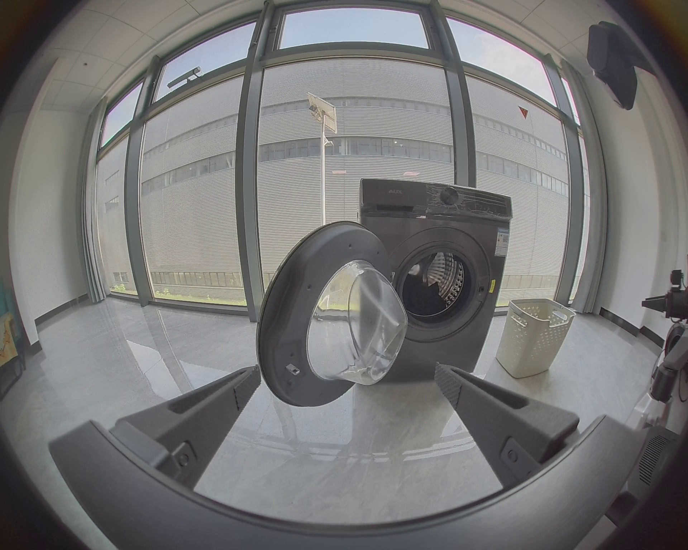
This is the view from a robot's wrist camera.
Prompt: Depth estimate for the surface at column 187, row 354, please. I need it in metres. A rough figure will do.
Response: 0.85m

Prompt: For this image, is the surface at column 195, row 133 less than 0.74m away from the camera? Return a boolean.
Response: False

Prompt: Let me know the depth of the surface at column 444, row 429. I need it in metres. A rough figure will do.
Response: 0.50m

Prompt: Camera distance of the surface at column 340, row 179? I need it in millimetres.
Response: 1131mm

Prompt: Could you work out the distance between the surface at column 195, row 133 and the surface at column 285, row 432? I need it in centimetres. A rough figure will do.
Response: 203cm

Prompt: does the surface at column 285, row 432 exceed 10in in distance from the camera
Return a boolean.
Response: True

